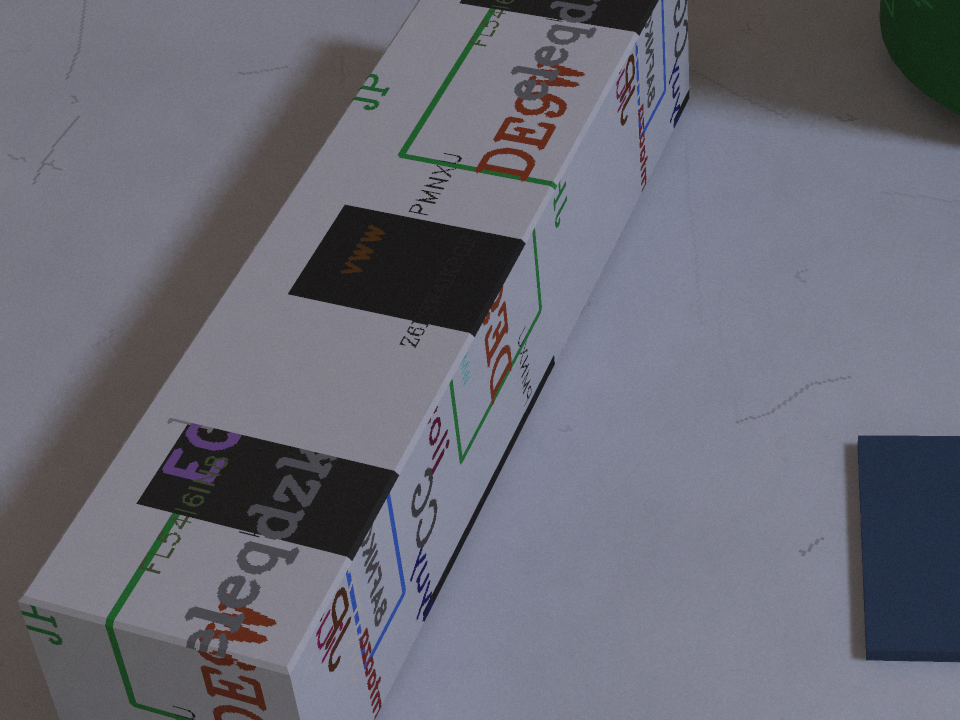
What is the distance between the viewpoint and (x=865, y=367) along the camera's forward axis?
0.422 m

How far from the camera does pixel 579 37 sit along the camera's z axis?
0.437 metres

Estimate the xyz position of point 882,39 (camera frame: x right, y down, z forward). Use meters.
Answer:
(0.088, -0.070, 0.493)

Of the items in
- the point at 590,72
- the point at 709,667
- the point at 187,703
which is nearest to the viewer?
the point at 187,703

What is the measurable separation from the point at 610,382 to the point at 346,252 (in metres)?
0.060

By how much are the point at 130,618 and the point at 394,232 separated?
93 millimetres

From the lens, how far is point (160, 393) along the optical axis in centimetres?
37.6

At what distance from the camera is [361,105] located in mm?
427

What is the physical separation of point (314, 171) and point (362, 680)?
0.101 m

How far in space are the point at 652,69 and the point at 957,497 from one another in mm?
112

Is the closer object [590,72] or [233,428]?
[233,428]

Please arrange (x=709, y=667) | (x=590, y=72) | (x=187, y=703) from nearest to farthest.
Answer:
(x=187, y=703) → (x=709, y=667) → (x=590, y=72)

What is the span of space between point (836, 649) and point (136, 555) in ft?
0.385

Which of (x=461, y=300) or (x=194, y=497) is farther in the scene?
(x=461, y=300)

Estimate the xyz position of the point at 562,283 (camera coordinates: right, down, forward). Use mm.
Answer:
(16, -14, 422)

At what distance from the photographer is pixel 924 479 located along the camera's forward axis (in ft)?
1.304

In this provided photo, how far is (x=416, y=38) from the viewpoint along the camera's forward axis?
0.441 m

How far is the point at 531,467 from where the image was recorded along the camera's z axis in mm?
411

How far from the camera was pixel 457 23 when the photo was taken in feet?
1.456

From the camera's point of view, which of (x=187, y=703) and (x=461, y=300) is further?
(x=461, y=300)

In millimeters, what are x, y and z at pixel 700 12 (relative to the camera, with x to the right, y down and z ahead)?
(50, -78, 506)

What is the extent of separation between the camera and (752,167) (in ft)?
1.530

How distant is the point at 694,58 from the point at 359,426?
0.163m
